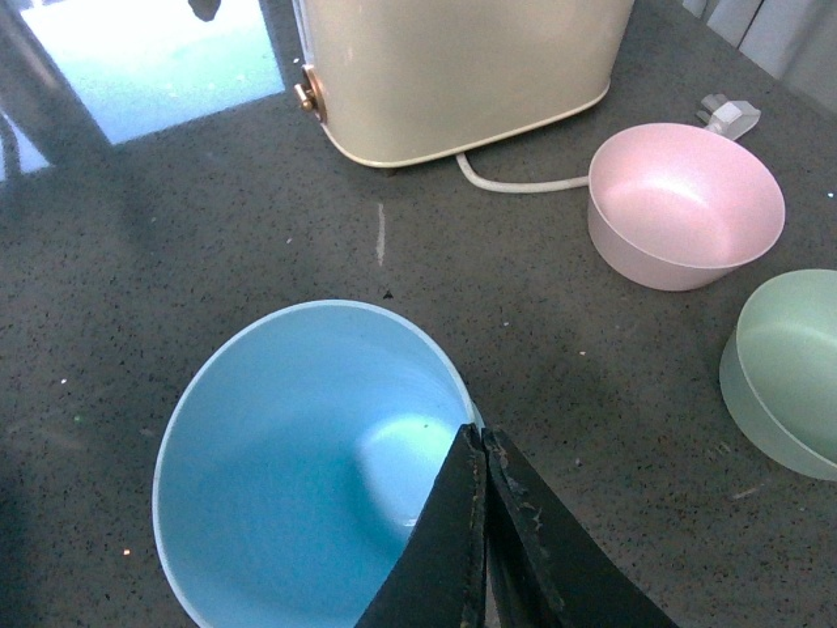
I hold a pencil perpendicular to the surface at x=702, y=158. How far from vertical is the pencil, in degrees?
63
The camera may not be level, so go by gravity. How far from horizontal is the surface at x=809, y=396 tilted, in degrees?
2
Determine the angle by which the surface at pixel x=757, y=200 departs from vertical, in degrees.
30
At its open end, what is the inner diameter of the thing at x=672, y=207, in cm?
11.2
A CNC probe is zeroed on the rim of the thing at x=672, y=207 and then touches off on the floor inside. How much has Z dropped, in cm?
4.0
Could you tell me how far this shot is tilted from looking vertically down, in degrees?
30
